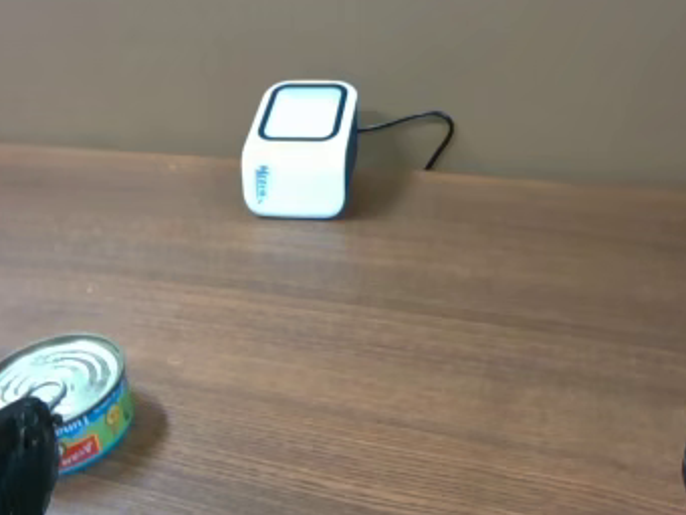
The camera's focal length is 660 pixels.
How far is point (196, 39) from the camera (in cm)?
66.5
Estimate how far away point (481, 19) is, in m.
0.59
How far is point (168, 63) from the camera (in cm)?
68.6
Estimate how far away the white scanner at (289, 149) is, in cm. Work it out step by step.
True span ≈ 9.4 cm
Endpoints: (245, 149), (356, 149)
Apparent span = 356 - 245 = 111 px
Distance from the camera = focal length · true span / apparent span = 660 · 9.4 / 111 = 55.9 cm
